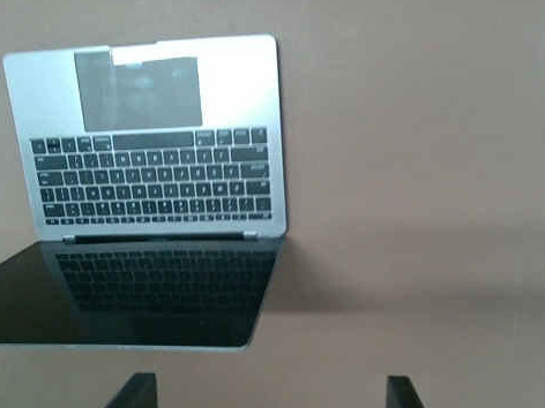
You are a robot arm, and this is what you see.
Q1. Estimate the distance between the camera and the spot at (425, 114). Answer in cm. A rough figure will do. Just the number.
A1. 46

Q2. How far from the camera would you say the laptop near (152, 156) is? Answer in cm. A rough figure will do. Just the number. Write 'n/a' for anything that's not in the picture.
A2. 51

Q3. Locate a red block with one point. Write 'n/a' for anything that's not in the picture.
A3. n/a

